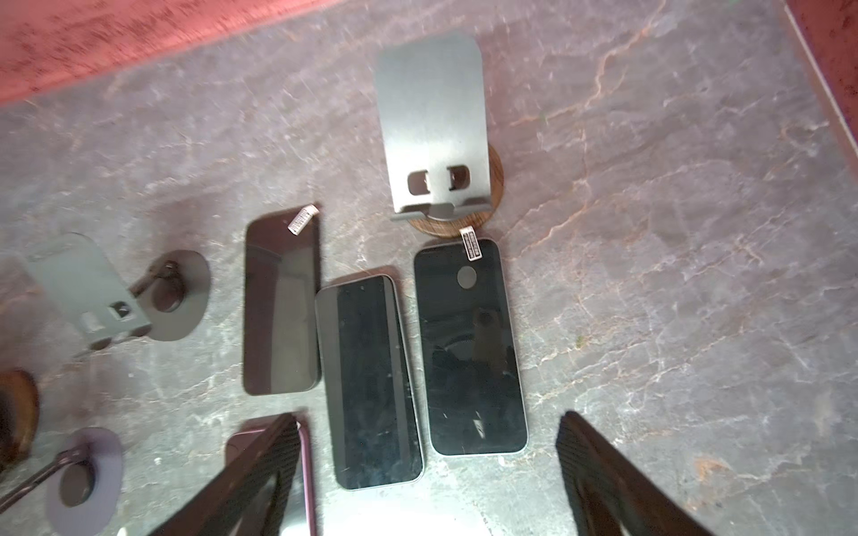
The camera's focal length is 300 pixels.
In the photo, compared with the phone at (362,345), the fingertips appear lower.
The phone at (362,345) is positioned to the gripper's left.
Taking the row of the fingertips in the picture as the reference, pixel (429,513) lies below it.
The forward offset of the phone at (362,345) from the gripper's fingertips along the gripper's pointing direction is 12.9 cm.
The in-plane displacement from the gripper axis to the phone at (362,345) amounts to 4.8 cm to the left and 8.0 cm down.
